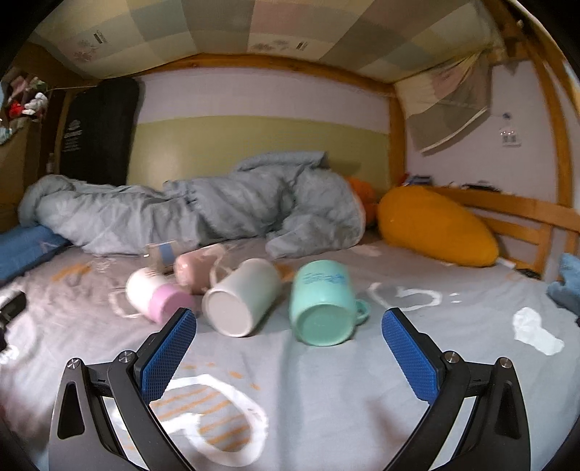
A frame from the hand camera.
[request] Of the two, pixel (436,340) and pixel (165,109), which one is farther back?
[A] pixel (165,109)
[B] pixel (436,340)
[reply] [A]
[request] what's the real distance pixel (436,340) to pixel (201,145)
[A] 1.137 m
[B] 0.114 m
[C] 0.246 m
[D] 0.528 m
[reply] [A]
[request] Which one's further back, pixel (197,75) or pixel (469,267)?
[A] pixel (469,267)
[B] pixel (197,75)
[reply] [B]
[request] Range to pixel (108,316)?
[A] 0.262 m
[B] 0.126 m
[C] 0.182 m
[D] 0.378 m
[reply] [A]
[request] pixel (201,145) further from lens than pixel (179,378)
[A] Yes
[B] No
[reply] [A]
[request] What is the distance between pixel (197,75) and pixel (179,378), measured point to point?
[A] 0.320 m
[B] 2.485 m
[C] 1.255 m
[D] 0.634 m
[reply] [C]
